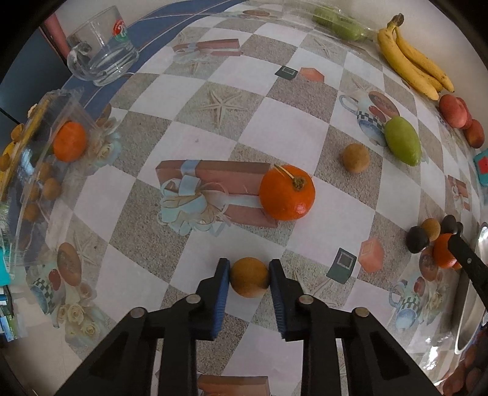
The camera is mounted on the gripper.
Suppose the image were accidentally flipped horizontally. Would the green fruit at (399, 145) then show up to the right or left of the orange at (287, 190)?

left

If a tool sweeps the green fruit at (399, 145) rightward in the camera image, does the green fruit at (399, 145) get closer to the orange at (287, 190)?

no

